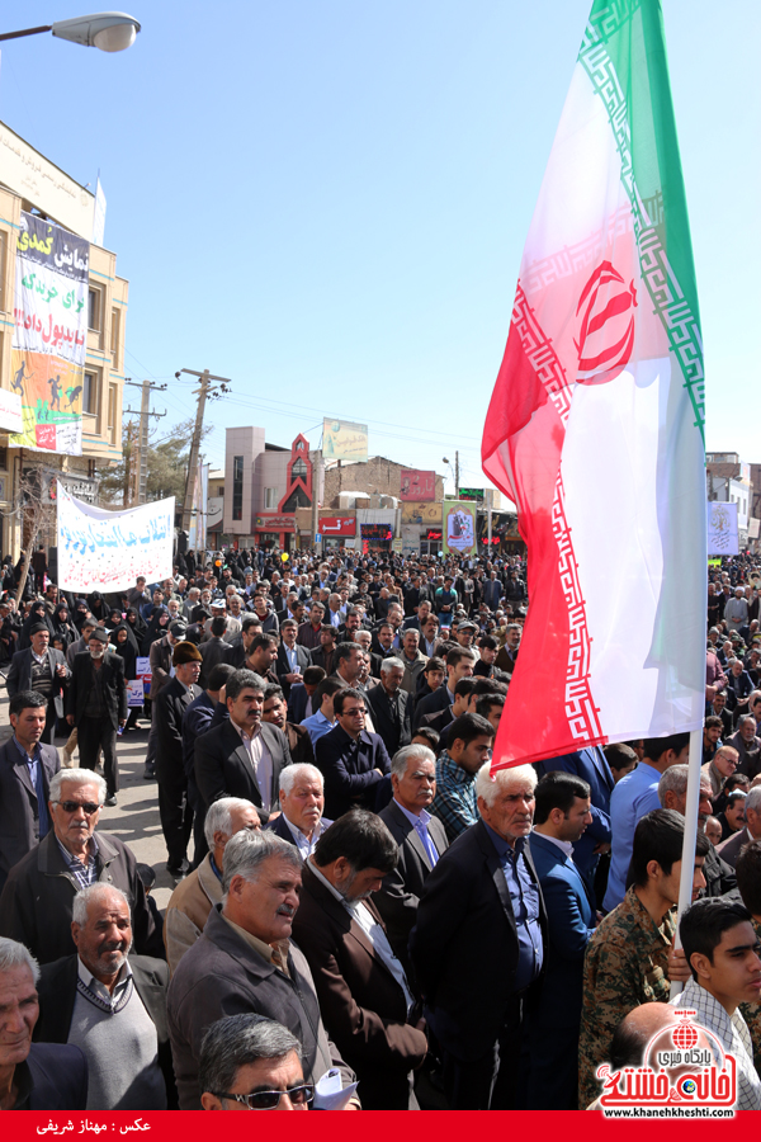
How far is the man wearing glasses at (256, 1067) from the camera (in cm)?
206.1
